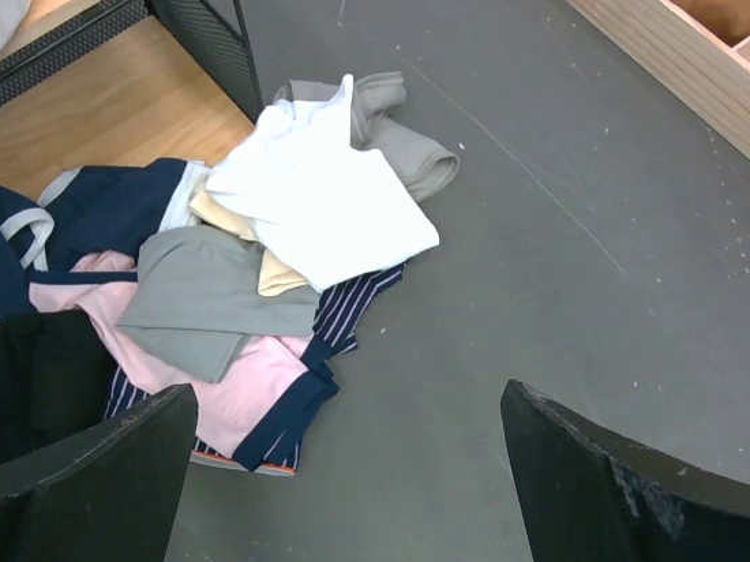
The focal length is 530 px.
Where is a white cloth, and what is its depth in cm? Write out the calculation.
Pixel: (327, 205)
Edge pixels: (254, 229), (383, 158)
Size in the image = √((383 − 254)² + (229 − 158)²) = 147 px
Physical size ≈ 9.4 cm
Distance = focal length × physical size / size in the image = 530 × 9.4 / 147 = 33.9 cm
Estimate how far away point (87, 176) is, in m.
0.366
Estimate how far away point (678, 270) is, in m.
0.370
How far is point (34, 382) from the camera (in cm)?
28.7
